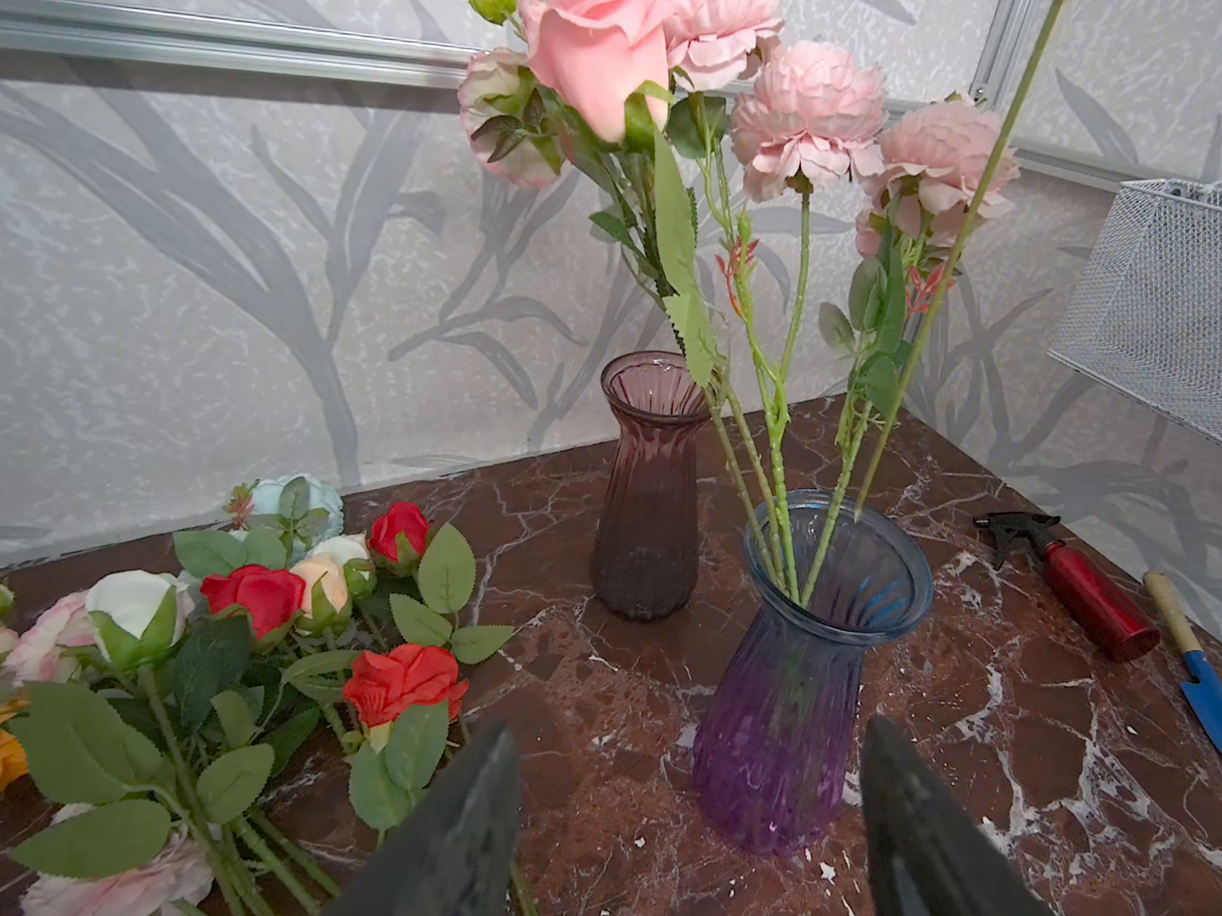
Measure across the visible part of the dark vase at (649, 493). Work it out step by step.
Physical span ≈ 22.3 cm
Endpoints: (642, 620), (657, 351)
Span in the image = √((657 − 642)² + (620 − 351)²) = 269 px
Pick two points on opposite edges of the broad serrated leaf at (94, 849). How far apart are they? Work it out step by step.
Physical span ≈ 3.2 cm
Endpoints: (81, 813), (105, 877)
Span in the image = √((105 − 81)² + (877 − 813)²) = 68 px
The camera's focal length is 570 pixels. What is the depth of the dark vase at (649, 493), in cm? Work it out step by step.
Depth = focal length × physical span ÷ span in the image = 570 × 22.3 ÷ 269 = 47.3 cm
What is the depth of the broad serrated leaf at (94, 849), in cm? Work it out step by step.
Depth = focal length × physical span ÷ span in the image = 570 × 3.2 ÷ 68 = 26.8 cm
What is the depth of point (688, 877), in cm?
37.3
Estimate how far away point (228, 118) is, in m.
0.450
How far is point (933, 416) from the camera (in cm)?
93.6
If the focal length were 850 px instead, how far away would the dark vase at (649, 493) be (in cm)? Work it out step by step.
Depth = focal length × physical span ÷ span in the image = 850 × 22.3 ÷ 269 = 70.5 cm
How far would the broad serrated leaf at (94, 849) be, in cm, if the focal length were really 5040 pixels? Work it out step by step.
Depth = focal length × physical span ÷ span in the image = 5040 × 3.2 ÷ 68 = 237.2 cm
